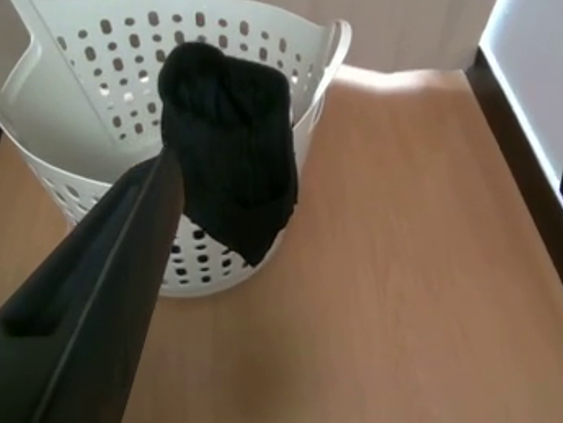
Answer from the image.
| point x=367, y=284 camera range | 84 centimeters |
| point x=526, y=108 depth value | 93 centimeters |
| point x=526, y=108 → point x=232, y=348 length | 66 centimeters |
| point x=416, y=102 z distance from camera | 111 centimeters |
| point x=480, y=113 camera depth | 110 centimeters |
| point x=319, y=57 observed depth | 70 centimeters |
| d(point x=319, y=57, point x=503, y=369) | 52 centimeters |
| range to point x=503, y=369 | 75 centimeters |
